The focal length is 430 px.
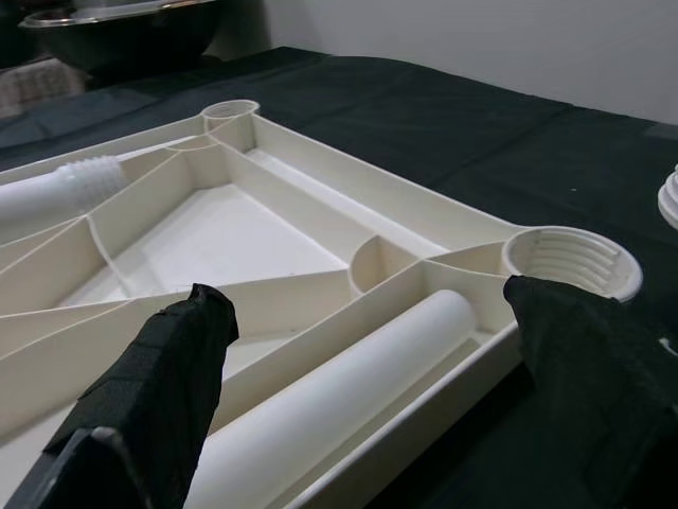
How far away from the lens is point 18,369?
17.8 centimetres

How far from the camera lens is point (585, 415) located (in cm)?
7.4

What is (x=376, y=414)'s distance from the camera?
143 millimetres

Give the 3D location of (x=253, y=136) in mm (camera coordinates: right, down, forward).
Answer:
(-79, -99, 382)

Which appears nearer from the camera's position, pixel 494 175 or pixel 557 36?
pixel 494 175

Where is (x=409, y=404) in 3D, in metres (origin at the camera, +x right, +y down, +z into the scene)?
(0.022, 0.051, 0.140)

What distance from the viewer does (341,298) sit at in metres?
0.200

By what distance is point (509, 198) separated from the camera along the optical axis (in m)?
0.289

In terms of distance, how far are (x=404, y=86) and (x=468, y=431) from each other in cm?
45.9

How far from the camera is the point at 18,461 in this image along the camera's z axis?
0.159m

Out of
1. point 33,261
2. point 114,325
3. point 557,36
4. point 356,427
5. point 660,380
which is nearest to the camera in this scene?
point 660,380

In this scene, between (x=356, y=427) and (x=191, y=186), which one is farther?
(x=191, y=186)

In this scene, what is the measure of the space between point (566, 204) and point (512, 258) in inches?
4.48

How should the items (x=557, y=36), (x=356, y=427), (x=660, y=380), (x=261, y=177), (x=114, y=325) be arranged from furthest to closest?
(x=557, y=36) → (x=261, y=177) → (x=114, y=325) → (x=356, y=427) → (x=660, y=380)

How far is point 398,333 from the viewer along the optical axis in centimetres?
16.9

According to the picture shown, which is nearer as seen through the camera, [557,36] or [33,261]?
[33,261]

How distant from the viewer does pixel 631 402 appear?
2.47 inches

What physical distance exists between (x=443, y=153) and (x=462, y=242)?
147mm

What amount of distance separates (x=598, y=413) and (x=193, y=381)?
7.0 centimetres

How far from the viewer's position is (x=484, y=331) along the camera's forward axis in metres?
0.180

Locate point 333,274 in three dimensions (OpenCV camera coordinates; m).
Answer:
(-0.005, 0.012, 0.201)

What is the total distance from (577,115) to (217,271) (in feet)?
1.235

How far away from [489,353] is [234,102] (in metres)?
0.358
